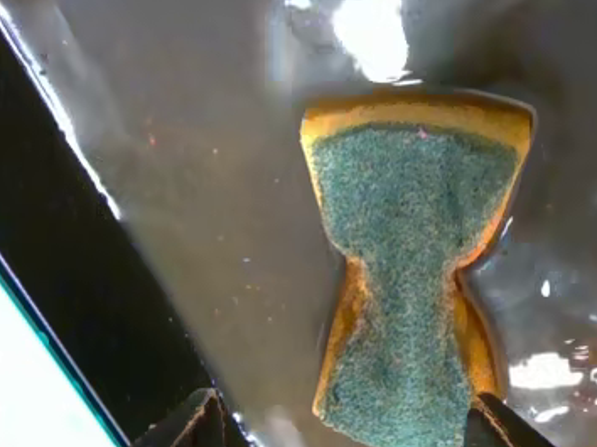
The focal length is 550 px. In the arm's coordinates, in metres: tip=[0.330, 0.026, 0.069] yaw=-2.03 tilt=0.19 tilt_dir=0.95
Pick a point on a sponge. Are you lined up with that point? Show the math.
Sponge: at (417, 263)
Going straight down, the gripper lands at: (374, 294)
Gap right in the image: about 0.010 m
Gap up in the image: about 0.009 m
Image right, in the arm's axes = (cos(yaw), sin(yaw)) = (cos(-2.03), sin(-2.03)) = (-0.443, -0.896)
Image up, in the arm's axes = (-sin(yaw), cos(yaw)) = (0.896, -0.443)
Move = gap right * image right + gap up * image up = 0.010 * (-0.443, -0.896) + 0.009 * (0.896, -0.443) = (0.004, -0.013) m
New position = tip + move = (0.330, 0.026) + (0.004, -0.013) = (0.334, 0.013) m
Distance to move = sqrt(0.004^2 + (-0.013)^2) = 0.014 m
Lined up (within 0.02 m)? 0.014 < 0.02, so yes
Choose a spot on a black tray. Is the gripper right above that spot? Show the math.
Black tray: at (144, 272)
Going straight down, the gripper lands at: (374, 294)
Gap right in the image: about -0.079 m
Gap up in the image: about -0.017 m, ignoring height (the point only appears above the landing spot because of the viewpoint)
Image right, in the arm's axes = (cos(yaw), sin(yaw)) = (cos(-2.03), sin(-2.03)) = (-0.443, -0.896)
Image up, in the arm's axes = (-sin(yaw), cos(yaw)) = (0.896, -0.443)
Move = gap right * image right + gap up * image up = -0.079 * (-0.443, -0.896) + (-0.017) * (0.896, -0.443) = (0.020, 0.078) m
New position = tip + move = (0.330, 0.026) + (0.020, 0.078) = (0.350, 0.104) m
Distance to move = sqrt(0.020^2 + 0.078^2) = 0.081 m
Lined up (within 0.02 m)? 0.081 >= 0.02, so no
